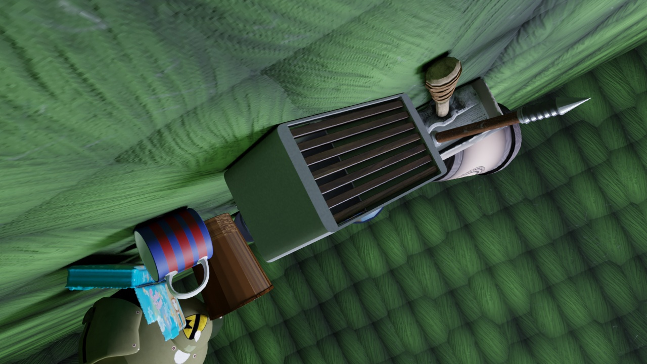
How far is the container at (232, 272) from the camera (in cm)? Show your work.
Edge pixels: (205, 221), (249, 302)
Physical size ~ 17.7 cm
Size in pixels = sqrt((249 - 205)**2 + (302 - 221)**2) = 92 px
Focal length ~ 460 px
Depth = focal length * physical size / size in pixels = 460 * 17.7 / 92 = 88.5 cm
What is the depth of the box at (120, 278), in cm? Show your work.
Edge pixels: (69, 267), (184, 327)
Physical size ~ 20.2 cm
Size in pixels = sqrt((184 - 69)**2 + (327 - 267)**2) = 130 px
Depth = focal length * physical size / size in pixels = 460 * 20.2 / 130 = 71.5 cm
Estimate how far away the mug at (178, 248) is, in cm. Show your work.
Edge pixels: (163, 215), (193, 296)
Physical size ~ 11.3 cm
Size in pixels = sqrt((193 - 163)**2 + (296 - 215)**2) = 86 px
Depth = focal length * physical size / size in pixels = 460 * 11.3 / 86 = 60.4 cm
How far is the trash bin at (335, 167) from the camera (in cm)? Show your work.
Edge pixels: (239, 212), (422, 121)
Physical size ~ 24.2 cm
Size in pixels = sqrt((422 - 239)**2 + (212 - 121)**2) = 204 px
Depth = focal length * physical size / size in pixels = 460 * 24.2 / 204 = 54.6 cm
